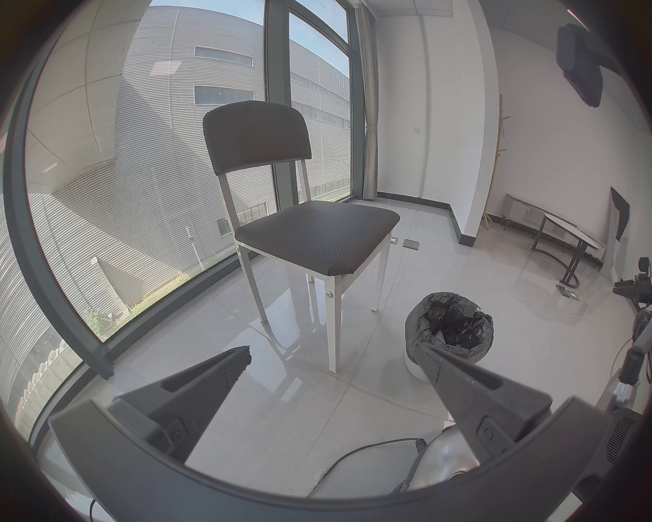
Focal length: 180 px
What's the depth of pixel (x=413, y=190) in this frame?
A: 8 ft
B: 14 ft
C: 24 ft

A: 8 ft

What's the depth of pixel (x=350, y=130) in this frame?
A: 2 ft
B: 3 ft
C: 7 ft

C: 7 ft

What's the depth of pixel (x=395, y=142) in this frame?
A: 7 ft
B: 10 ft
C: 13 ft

A: 7 ft

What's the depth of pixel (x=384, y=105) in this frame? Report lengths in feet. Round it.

6 ft

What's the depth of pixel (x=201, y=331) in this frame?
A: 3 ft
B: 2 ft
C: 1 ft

B: 2 ft

